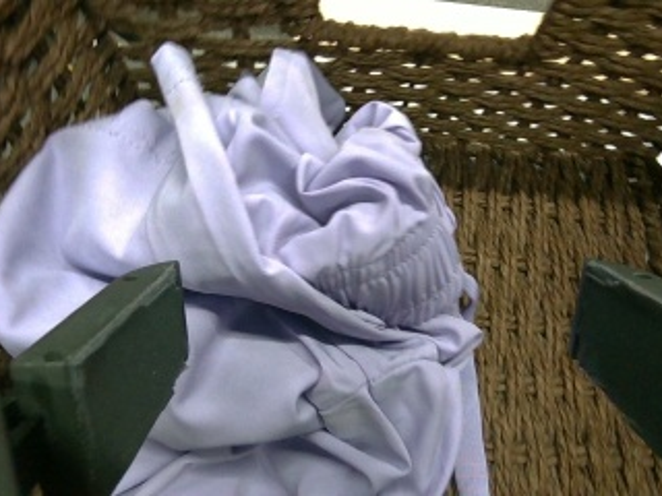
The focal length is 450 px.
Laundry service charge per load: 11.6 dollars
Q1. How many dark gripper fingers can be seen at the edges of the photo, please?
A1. There are two gripper fingers.

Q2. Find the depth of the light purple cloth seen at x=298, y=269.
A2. ~0.117 m

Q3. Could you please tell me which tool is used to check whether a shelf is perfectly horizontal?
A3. A spirit level

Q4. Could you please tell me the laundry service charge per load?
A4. 11.6 dollars

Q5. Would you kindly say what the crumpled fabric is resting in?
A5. A brown woven basket

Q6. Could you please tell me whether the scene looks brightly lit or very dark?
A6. Brightly lit

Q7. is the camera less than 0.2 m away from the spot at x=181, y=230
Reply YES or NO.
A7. YES

